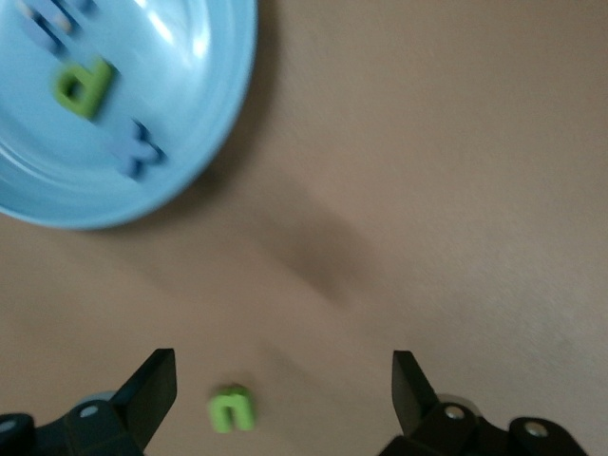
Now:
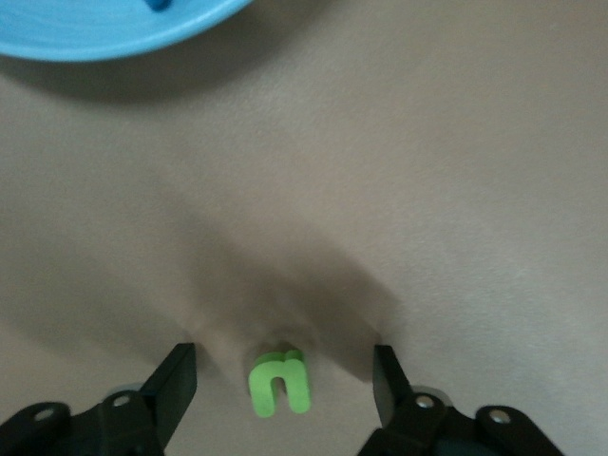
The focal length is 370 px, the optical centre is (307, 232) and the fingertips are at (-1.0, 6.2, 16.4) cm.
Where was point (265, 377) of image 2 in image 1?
[217, 406]
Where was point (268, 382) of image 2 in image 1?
[219, 410]
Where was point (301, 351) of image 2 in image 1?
[246, 389]
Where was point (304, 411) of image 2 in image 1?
[250, 429]
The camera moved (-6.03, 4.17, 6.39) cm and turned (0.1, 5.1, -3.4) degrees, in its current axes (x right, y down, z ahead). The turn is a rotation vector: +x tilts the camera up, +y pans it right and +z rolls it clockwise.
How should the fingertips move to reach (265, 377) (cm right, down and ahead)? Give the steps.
In image 1: (217, 406)
Lens distortion: small
Corrected for the turn = (217, 406) rotated by (-0.1, -5.1, 3.4) degrees = (171, 405)
Shift in x = 171 − 265 = -94 px
Pixels from centre = 171 − 307 = -136 px
Depth = (focal length × move right − pixels from centre × move ahead) ÷ shift = (370 × (-6.03) − (-136) × 6.39) ÷ (-94) = (-2231.1 − (-869.04)) ÷ (-94) = -1362.06 ÷ (-94) = 14.5 cm
Right of the camera = (x − centre x) × depth ÷ focal length = (265 − 307) × 14.5 ÷ 370 = -1.6 cm
Down from the camera = (y − centre y) × depth ÷ focal length = (377 − 232) × 14.5 ÷ 370 = 5.7 cm
From the fingertips = (right, down, depth) − fingertips = (-1.6, 5.7, 14.5) − (-1.0, 6.2, 16.4) = (-0.6, -0.5, -1.9) cm
Would the fingertips close on that exact spot? yes
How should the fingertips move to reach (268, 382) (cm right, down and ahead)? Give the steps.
In image 1: (219, 410)
Lens distortion: small
Corrected for the turn = (219, 410) rotated by (-0.1, -5.1, 3.4) degrees = (172, 409)
Shift in x = 172 − 268 = -96 px
Pixels from centre = 172 − 307 = -135 px
Depth = (focal length × move right − pixels from centre × move ahead) ÷ shift = (370 × (-6.03) − (-135) × 6.39) ÷ (-96) = (-2231.1 − (-862.65)) ÷ (-96) = -1368.45 ÷ (-96) = 14.3 cm
Right of the camera = (x − centre x) × depth ÷ focal length = (268 − 307) × 14.3 ÷ 370 = -1.5 cm
Down from the camera = (y − centre y) × depth ÷ focal length = (382 − 232) × 14.3 ÷ 370 = 5.8 cm
From the fingertips = (right, down, depth) − fingertips = (-1.5, 5.8, 14.3) − (-1.0, 6.2, 16.4) = (-0.5, -0.4, -2.1) cm
Would the fingertips close on that exact spot? yes
